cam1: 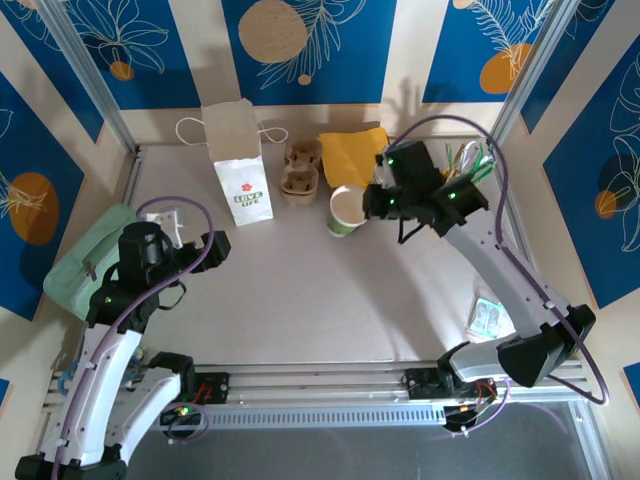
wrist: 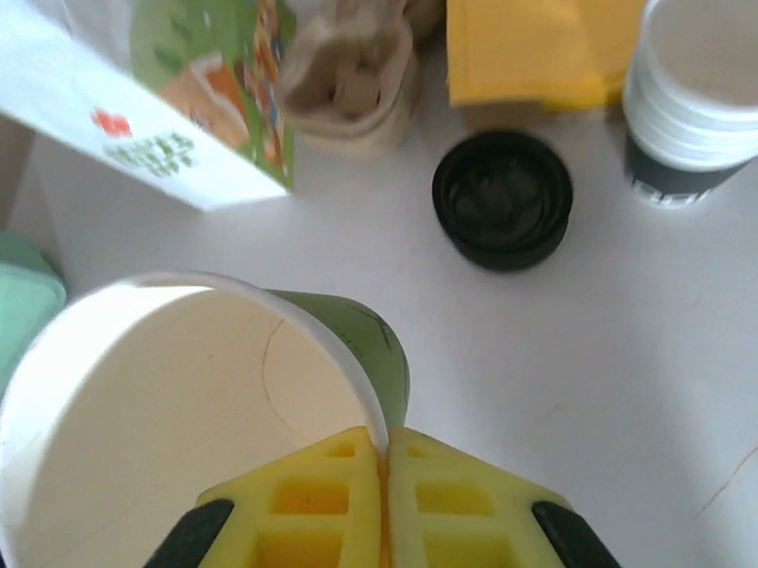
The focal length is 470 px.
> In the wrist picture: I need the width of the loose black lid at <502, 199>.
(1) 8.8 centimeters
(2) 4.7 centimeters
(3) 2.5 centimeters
(1)
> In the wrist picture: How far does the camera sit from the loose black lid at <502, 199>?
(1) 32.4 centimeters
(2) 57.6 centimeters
(1)
